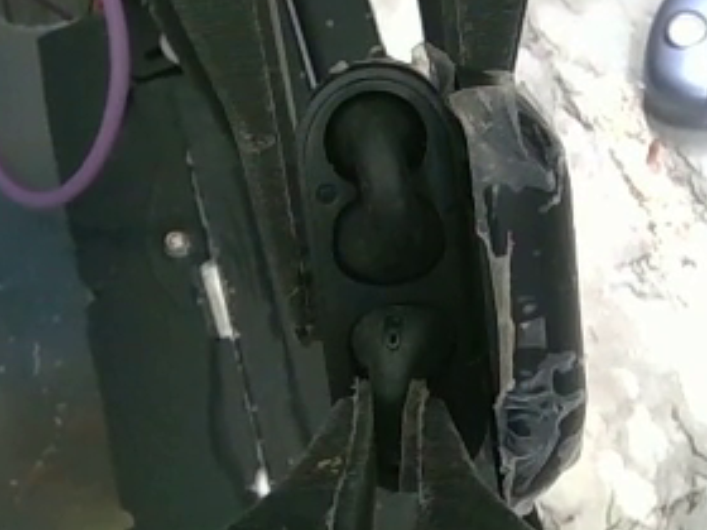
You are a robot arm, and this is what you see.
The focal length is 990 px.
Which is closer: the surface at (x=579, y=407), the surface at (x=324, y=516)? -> the surface at (x=324, y=516)
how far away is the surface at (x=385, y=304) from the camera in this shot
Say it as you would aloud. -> fifteen centimetres
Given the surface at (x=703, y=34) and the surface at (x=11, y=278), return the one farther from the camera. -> the surface at (x=11, y=278)
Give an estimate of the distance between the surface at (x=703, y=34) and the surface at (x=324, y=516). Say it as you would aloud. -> thirty-three centimetres
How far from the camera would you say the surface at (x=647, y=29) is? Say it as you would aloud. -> forty-two centimetres
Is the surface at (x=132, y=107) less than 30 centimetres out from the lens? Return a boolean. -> false
